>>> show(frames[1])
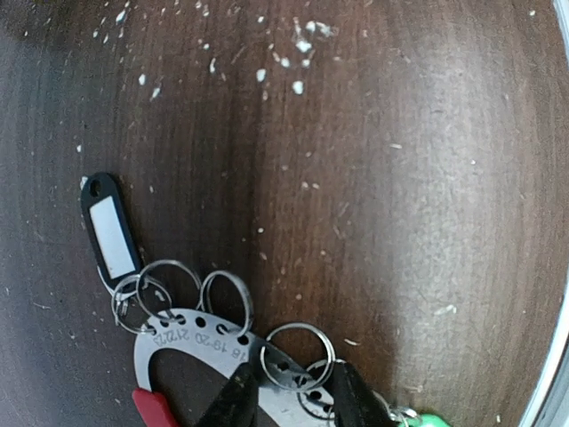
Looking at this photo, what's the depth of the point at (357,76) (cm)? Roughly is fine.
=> 8 centimeters
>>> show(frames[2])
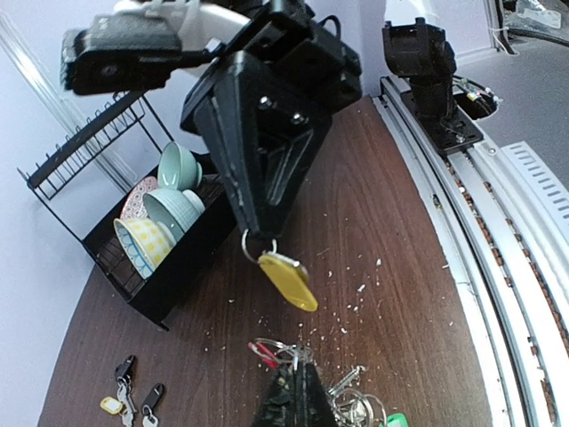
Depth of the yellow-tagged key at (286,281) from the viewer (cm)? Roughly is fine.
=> 15 centimeters
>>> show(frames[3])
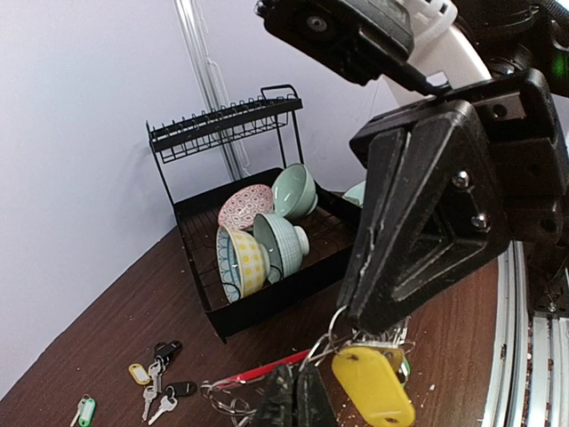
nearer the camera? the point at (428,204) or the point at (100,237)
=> the point at (428,204)
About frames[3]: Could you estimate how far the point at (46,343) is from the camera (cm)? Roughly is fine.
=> 44 centimeters
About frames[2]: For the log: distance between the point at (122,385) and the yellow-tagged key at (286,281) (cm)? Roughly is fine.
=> 34 centimeters
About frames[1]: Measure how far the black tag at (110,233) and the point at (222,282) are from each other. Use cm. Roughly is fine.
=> 5 centimeters
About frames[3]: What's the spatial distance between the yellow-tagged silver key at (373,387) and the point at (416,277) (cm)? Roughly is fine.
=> 4 centimeters
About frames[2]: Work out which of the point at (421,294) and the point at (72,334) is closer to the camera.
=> the point at (421,294)
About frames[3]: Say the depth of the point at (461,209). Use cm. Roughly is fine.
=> 10 centimeters
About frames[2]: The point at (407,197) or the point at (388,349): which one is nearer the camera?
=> the point at (388,349)
